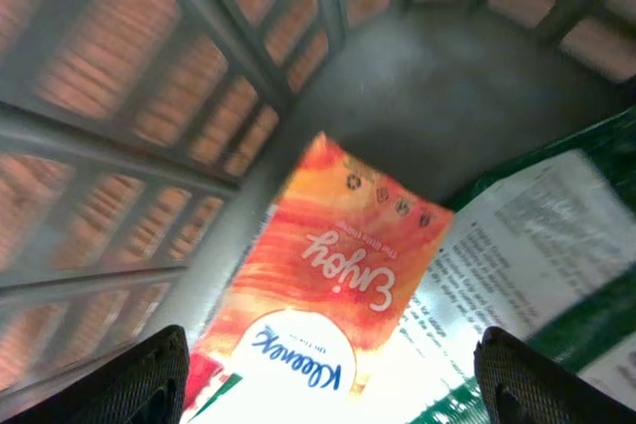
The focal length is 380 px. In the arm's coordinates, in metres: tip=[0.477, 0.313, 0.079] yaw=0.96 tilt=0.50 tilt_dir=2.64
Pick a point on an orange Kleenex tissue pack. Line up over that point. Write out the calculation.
Orange Kleenex tissue pack: at (344, 283)
Going straight down, the gripper lands at: (330, 325)
Gap right in the picture ≈ 0.004 m
Gap up in the picture ≈ 0.013 m
Picture right, in the arm's axes = (cos(yaw), sin(yaw)) = (cos(0.96), sin(0.96)) = (0.574, 0.819)
Picture up, in the arm's axes = (-sin(yaw), cos(yaw)) = (-0.819, 0.574)
Move = gap right * picture right + gap up * picture up = 0.004 * (0.574, 0.819) + 0.013 * (-0.819, 0.574) = (-0.008, 0.011) m
Goal = tip + move = (0.477, 0.313) + (-0.008, 0.011) = (0.469, 0.324) m
Length of the move = sqrt((-0.008)^2 + 0.011^2) = 0.014 m
Lined up before the move (within 0.02 m)? 0.014 < 0.02, so yes
